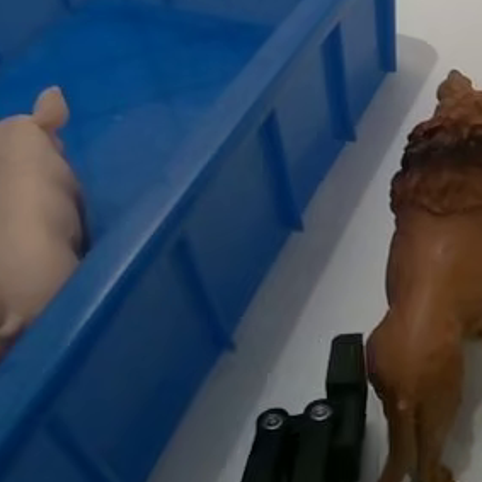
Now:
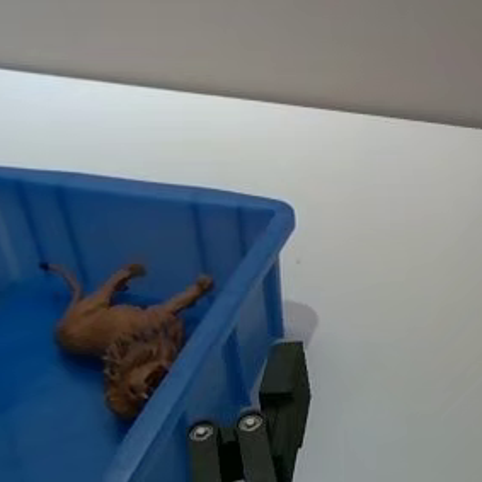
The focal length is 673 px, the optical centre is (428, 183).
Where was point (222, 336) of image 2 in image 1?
[319, 30]
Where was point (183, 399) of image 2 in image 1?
[268, 95]
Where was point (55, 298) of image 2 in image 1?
[133, 14]
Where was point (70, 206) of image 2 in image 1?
out of view
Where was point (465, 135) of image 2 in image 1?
out of view
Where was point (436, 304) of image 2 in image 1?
out of view
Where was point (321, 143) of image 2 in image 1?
out of view
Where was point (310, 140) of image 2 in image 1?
out of view
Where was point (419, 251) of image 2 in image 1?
out of view
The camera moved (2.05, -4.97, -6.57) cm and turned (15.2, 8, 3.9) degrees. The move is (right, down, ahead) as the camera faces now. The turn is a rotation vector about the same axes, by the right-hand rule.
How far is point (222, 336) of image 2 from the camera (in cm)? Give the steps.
Match in image 1: (319, 30)
Lens distortion: small
Without the rotation = (319, 30) rotated by (-15.2, -8, -3.9) degrees = (219, 220)
Disparity in y = 220 - 336 = -116 px
Pixels from centre = 220 - 183 = 37 px
Depth = (focal length · move down - pixels from centre · move ahead) / disparity = (673 · (-4.97) - 37 · (-6.57)) / (-116) = (-3344.81 - (-243.09)) / (-116) = -3101.72 / (-116) = 26.7 cm
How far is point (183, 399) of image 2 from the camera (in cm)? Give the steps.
Match in image 1: (268, 95)
Lens distortion: small
Without the rotation = (268, 95) rotated by (-15.2, -8, -3.9) degrees = (164, 290)
Disparity in y = 290 - 399 = -109 px
Pixels from centre = 290 - 183 = 107 px
Depth = (focal length · move down - pixels from centre · move ahead) / disparity = (673 · (-4.97) - 107 · (-6.57)) / (-109) = (-3344.81 - (-702.99)) / (-109) = -2641.82 / (-109) = 24.2 cm
